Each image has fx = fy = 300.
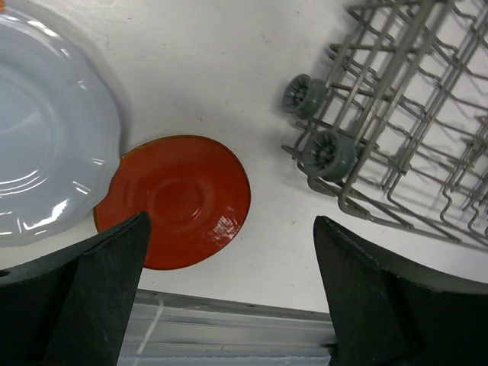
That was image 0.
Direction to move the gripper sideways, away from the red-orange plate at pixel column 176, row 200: right.
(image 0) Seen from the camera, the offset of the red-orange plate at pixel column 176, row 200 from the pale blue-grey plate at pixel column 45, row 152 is 3.1 inches right, 1.3 inches down and 1.6 inches forward.
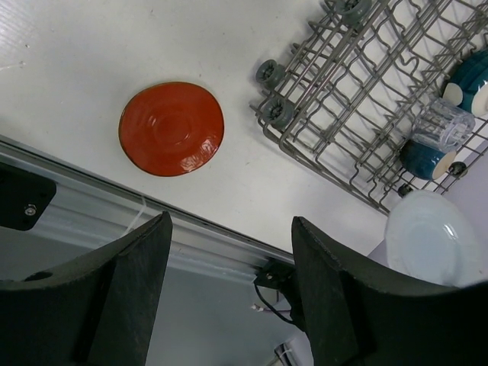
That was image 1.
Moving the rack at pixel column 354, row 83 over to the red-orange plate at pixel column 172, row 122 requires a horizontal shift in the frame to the left.
